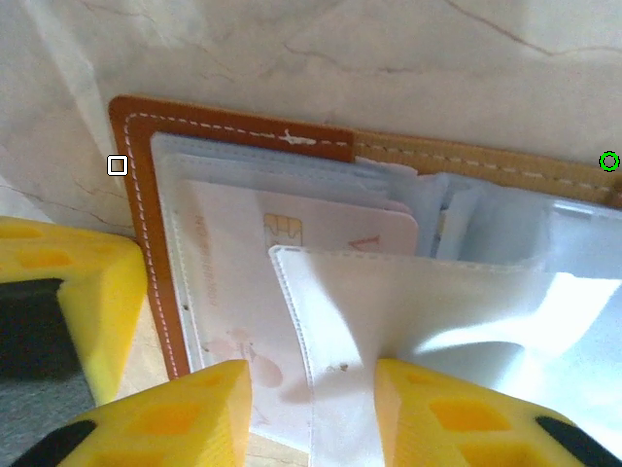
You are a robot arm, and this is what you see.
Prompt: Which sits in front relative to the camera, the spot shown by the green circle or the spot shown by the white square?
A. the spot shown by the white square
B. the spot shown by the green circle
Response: B

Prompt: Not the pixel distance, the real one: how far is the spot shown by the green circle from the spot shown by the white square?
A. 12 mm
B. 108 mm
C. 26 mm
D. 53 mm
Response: B

